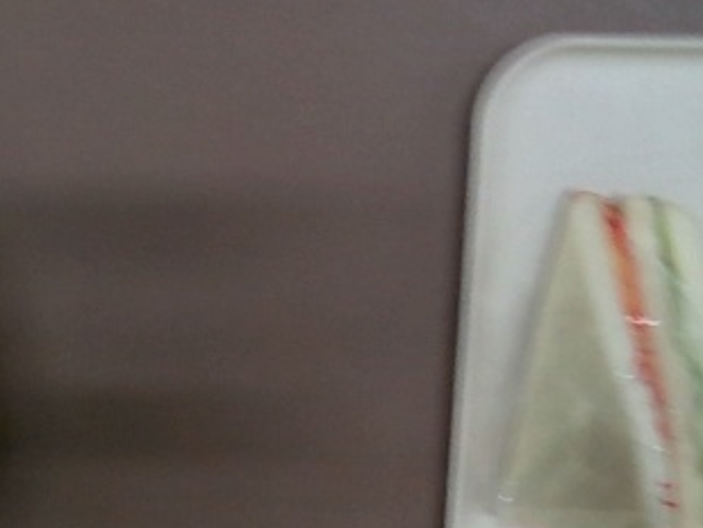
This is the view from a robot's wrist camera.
How far away from the viewer does the sandwich sit? Round it. Answer in a sentence.
Answer: The sandwich has a depth from the camera of 38 centimeters.
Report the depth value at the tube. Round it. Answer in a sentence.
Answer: I'd need a view that shows the tube, and this one doesn't.
